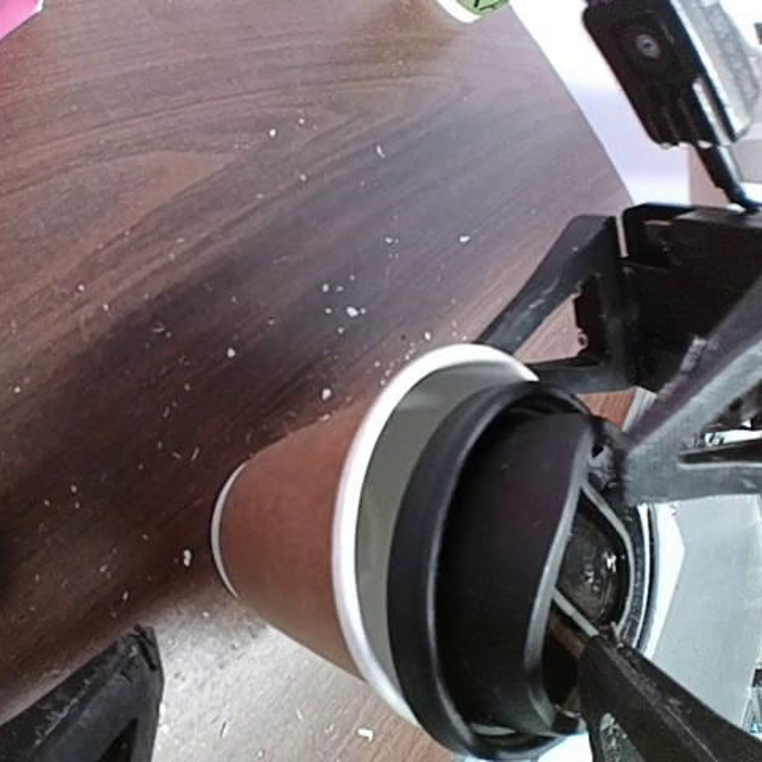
* **forward gap from fingertips along the approach axis to the cup near (305, 515):** 23mm
* **the cup near (305, 515) sideways distance from gripper:** Left: 13mm
